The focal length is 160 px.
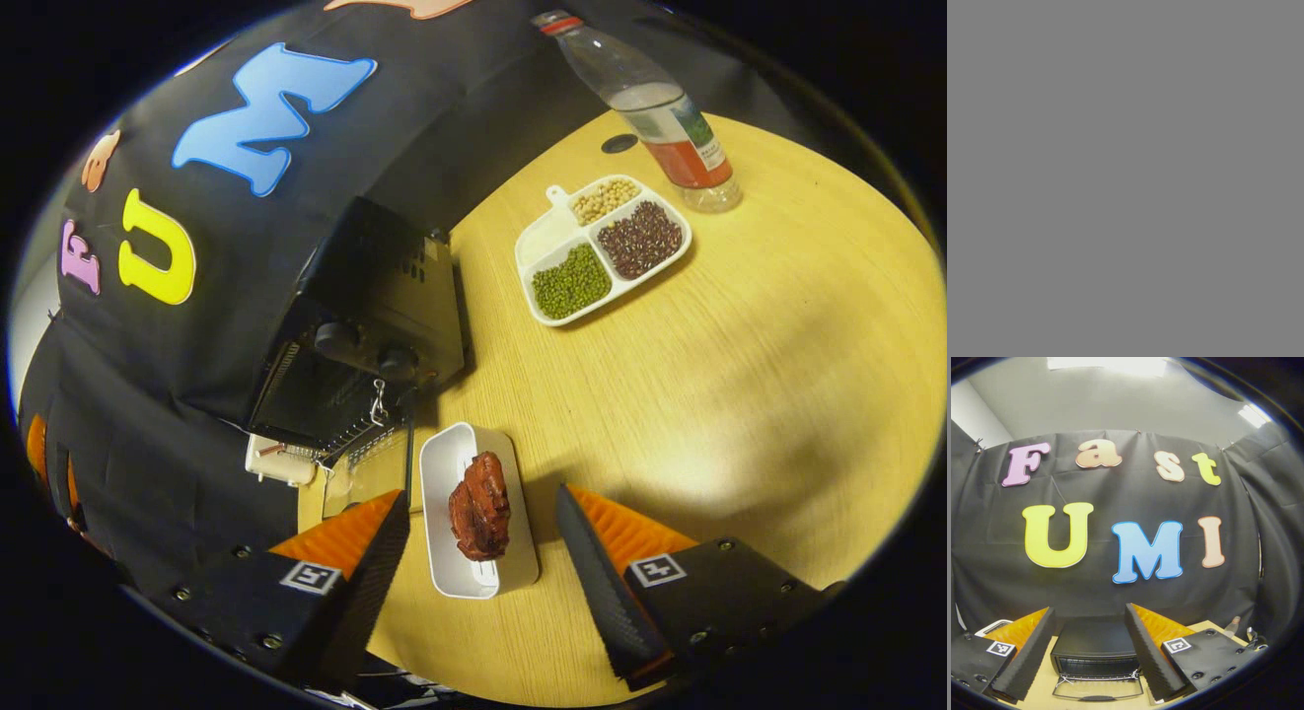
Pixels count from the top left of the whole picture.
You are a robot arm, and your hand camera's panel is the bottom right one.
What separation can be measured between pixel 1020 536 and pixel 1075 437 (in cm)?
77.8

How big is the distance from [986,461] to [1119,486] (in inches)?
37.40

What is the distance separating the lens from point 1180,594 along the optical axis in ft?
2.356

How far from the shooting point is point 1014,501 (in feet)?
2.083

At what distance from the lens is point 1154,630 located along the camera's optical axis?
0.100 metres

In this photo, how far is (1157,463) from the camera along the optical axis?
832 millimetres

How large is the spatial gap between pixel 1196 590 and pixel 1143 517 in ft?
1.727

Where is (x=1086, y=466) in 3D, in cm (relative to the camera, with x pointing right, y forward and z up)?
(-19.6, 75.3, 41.2)

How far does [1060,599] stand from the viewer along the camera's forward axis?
59.6cm

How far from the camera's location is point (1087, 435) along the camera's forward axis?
2.667 ft

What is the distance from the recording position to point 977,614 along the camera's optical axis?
0.448 meters

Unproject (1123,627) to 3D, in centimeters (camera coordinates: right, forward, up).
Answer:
(1.2, 48.1, -38.8)

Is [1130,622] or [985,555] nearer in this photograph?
[1130,622]

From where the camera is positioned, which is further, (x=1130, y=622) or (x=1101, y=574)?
(x=1101, y=574)

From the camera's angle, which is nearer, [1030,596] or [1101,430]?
[1030,596]

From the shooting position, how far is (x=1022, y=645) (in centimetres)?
6.0

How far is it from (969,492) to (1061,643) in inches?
40.87
